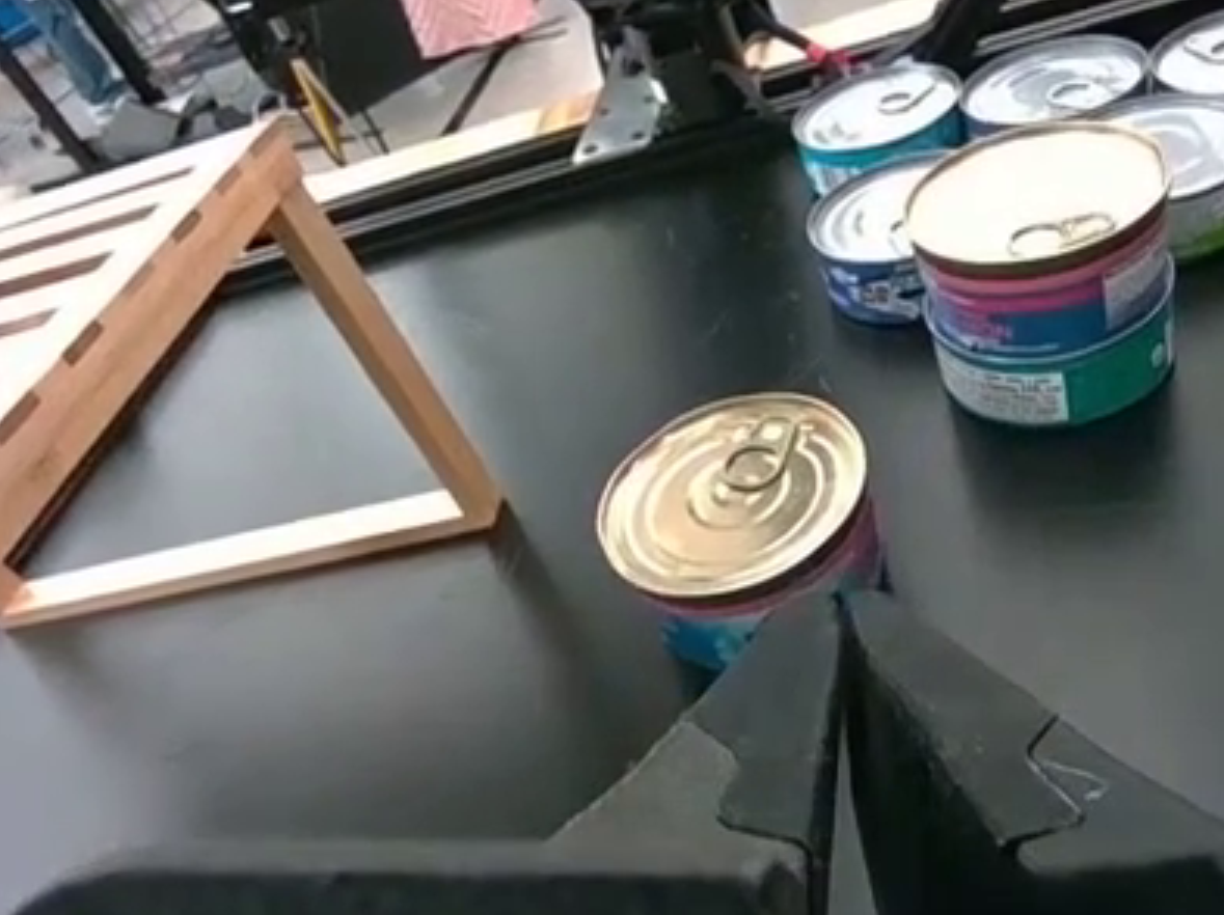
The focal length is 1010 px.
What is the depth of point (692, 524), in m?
0.305
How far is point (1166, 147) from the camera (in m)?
0.399
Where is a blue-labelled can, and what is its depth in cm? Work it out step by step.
Position in the image: (879, 119)
Edge pixels: (800, 148), (961, 90)
Apparent size = sqrt((961 - 800)**2 + (148 - 90)**2) = 171 px
True size ~ 8.4 cm
Distance from the camera = focal length * true size / apparent size = 1010 * 8.4 / 171 = 49.6 cm
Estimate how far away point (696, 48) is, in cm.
56.9
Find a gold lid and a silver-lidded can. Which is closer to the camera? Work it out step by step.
Gold lid: pixel (733, 493), depth ~ 31.2 cm
Silver-lidded can: pixel (1066, 76), depth ~ 47.2 cm
Depths: 31.2 < 47.2
Answer: gold lid
